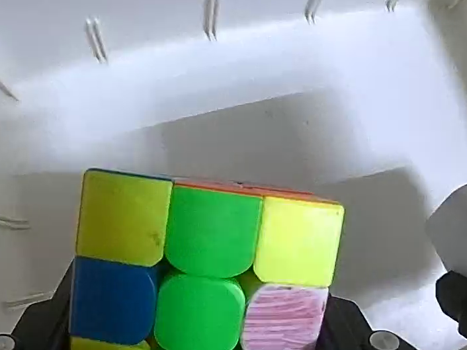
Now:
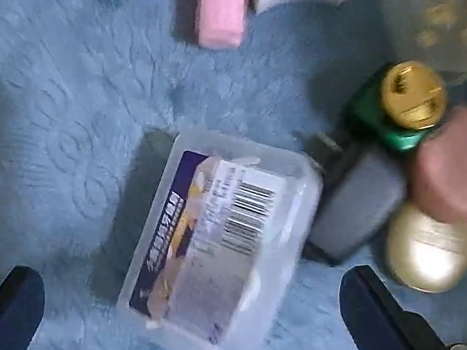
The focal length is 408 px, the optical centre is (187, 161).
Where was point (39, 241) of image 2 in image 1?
out of view
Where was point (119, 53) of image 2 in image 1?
out of view
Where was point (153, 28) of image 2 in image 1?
out of view
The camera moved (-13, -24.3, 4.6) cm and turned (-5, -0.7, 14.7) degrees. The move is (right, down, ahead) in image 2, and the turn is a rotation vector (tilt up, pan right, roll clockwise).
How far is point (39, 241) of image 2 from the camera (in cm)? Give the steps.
Match in image 1: out of view, so can't triangulate
Depth ≈ 18.2 cm
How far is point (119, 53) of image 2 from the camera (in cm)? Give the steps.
Match in image 1: out of view, so can't triangulate
Depth ≈ 19.4 cm
